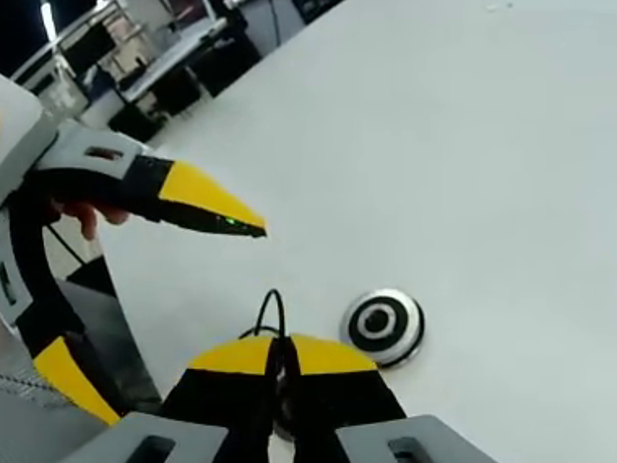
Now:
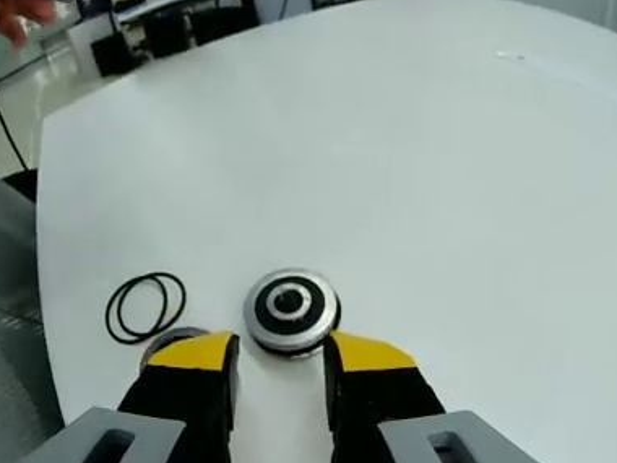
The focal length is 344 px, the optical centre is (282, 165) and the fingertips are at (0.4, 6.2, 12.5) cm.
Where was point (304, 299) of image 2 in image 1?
[389, 316]
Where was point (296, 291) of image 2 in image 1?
[381, 310]
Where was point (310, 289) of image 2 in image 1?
[393, 305]
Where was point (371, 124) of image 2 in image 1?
[396, 126]
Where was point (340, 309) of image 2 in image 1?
[422, 315]
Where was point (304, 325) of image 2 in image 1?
[395, 338]
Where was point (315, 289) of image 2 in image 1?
[397, 304]
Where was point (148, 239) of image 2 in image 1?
[233, 299]
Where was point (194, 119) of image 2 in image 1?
[235, 173]
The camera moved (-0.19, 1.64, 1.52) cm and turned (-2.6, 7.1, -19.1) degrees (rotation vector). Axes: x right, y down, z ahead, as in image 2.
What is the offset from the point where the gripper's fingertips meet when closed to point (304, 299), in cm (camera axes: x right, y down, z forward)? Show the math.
Match in image 1: (389, 316)
Lens distortion: too large to triangulate
Estimated depth ≈ 13.9 cm
Right of the camera ≈ 1.0 cm
Down from the camera ≈ 5.7 cm
From the fingertips = (right, down, depth) − fingertips = (1.0, 5.7, 13.9) − (0.4, 6.2, 12.5) = (0.6, -0.5, 1.4) cm
Would the fingertips close on that exact spot? maybe
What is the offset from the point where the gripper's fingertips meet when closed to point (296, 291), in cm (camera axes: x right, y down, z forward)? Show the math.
Match in image 1: (381, 310)
Lens distortion: too large to triangulate
Estimated depth ≈ 14.4 cm
Right of the camera ≈ 0.6 cm
Down from the camera ≈ 5.5 cm
From the fingertips = (right, down, depth) − fingertips = (0.6, 5.5, 14.4) − (0.4, 6.2, 12.5) = (0.2, -0.7, 1.9) cm
Would the fingertips close on that exact spot? no
